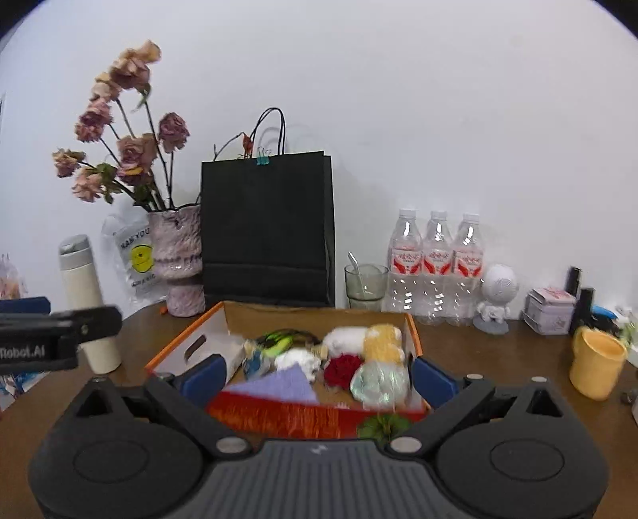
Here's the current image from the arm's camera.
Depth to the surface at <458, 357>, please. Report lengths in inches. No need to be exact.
18 inches.
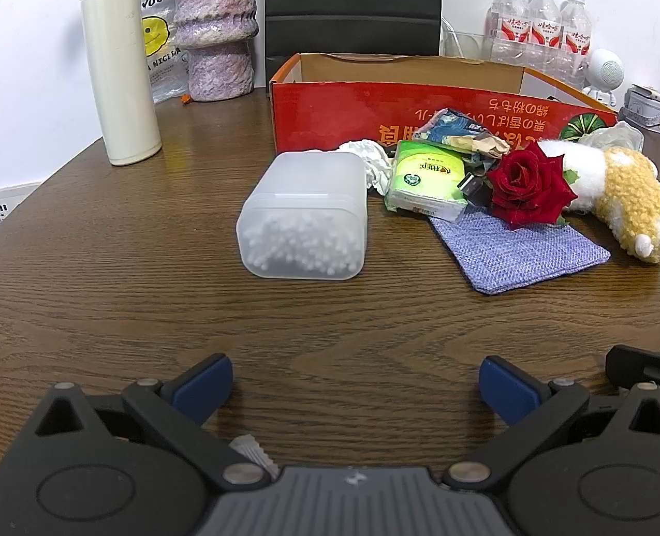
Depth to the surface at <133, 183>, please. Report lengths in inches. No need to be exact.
13 inches.
